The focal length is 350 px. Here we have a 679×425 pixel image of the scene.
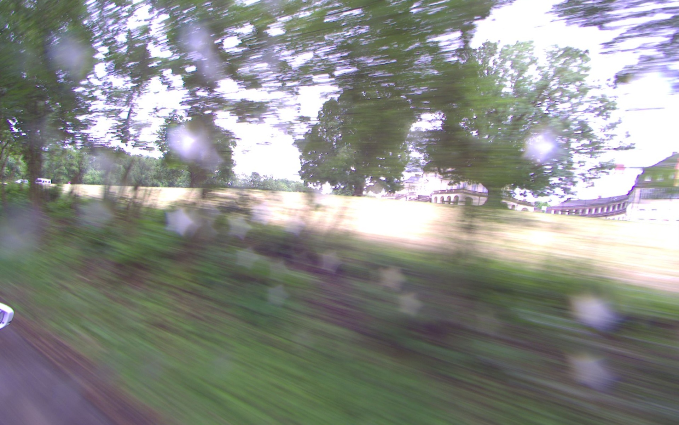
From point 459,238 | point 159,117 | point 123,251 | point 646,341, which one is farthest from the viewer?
point 159,117

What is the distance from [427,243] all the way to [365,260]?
3474mm

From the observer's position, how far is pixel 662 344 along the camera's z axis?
3839 mm

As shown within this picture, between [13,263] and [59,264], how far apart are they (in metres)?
0.68

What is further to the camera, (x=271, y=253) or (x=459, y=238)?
(x=271, y=253)

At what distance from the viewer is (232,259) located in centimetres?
598

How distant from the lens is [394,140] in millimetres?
5377

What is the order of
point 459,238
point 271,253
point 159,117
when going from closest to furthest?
1. point 459,238
2. point 271,253
3. point 159,117

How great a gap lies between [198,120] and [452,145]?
3.91 m

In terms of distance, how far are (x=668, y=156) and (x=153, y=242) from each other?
9002mm

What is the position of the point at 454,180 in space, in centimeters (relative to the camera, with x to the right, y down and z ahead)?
(123, -43, 379)

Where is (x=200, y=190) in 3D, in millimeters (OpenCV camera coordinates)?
(-2264, -499, 5630)

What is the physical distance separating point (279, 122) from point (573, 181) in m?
48.0

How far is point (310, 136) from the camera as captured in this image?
406 inches

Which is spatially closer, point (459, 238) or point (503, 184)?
point (459, 238)

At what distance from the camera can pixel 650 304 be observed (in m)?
4.79

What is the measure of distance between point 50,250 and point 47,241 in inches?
28.4

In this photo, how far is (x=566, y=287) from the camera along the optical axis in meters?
5.32

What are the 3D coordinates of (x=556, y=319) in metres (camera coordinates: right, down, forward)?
(2.94, 1.28, 4.75)

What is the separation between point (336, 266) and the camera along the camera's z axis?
664cm

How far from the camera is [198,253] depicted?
5.71 metres

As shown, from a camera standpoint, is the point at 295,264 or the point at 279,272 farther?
the point at 295,264

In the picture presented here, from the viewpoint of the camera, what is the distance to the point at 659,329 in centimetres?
464
